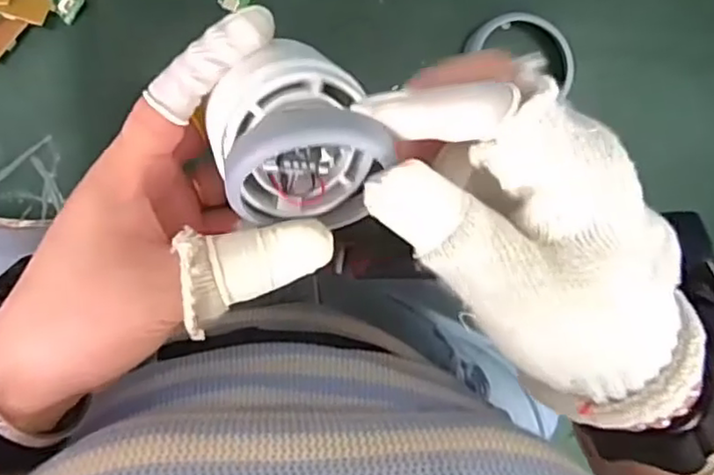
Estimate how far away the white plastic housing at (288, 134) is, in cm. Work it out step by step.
Endpoints: (206, 136), (396, 137)
Real size ≈ 6.6 cm
Apparent size = √((396 − 206)² + (137 − 136)²) = 190 px
Focal length ≈ 660 px
Depth = focal length × real size ÷ apparent size = 660 × 6.6 ÷ 190 = 22.9 cm
